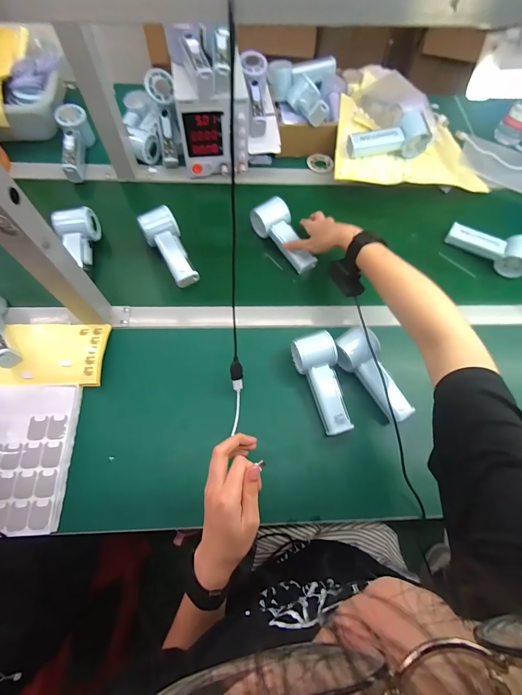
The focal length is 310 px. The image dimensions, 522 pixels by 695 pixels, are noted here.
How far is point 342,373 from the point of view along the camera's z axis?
1.644ft

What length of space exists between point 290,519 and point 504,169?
0.884 metres

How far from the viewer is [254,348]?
50.9 cm

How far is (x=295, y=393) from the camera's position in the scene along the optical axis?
493 millimetres

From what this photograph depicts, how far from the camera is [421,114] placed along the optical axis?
2.024 feet

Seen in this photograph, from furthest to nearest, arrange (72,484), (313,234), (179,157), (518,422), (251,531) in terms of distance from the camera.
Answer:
(179,157)
(313,234)
(72,484)
(251,531)
(518,422)

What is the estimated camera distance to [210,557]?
12.94 inches

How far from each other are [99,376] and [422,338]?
0.457m

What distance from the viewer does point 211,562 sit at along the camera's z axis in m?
0.326

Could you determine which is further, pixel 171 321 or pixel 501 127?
pixel 501 127

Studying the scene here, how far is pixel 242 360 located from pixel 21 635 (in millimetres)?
534

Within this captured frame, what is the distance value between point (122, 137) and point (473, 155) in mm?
789

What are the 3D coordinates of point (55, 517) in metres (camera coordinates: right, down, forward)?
(-0.268, 0.222, 0.406)

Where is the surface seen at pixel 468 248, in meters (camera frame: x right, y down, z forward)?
(0.413, -0.196, 0.616)

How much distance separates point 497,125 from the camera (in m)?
0.775

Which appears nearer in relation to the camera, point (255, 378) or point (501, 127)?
point (255, 378)

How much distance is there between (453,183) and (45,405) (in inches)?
33.68

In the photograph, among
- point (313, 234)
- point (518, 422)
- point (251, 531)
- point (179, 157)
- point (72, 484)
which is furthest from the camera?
point (179, 157)

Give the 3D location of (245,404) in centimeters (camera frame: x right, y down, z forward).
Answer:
(-2.5, 9.3, 50.0)

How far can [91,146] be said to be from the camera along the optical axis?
67.8 cm

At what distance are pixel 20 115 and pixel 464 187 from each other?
92.2cm

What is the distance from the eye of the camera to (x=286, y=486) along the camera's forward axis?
454 millimetres

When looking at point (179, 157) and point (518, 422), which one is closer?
point (518, 422)
